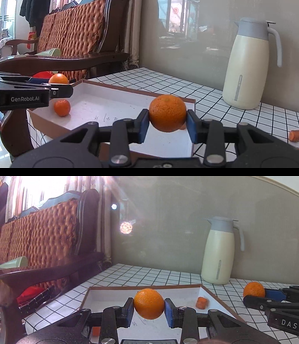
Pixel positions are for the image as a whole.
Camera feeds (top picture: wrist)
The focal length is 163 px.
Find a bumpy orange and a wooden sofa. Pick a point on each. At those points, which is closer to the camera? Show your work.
Bumpy orange: at (167, 112), depth ≈ 12.7 cm
Wooden sofa: at (73, 35), depth ≈ 86.8 cm
Depths: 12.7 < 86.8
Answer: bumpy orange
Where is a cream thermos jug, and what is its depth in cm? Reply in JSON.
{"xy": [247, 66], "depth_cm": 42.1}
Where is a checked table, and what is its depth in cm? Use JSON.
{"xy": [269, 122], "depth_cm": 37.5}
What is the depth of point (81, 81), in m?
0.43
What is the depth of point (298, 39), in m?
0.42
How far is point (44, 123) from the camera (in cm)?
23.1
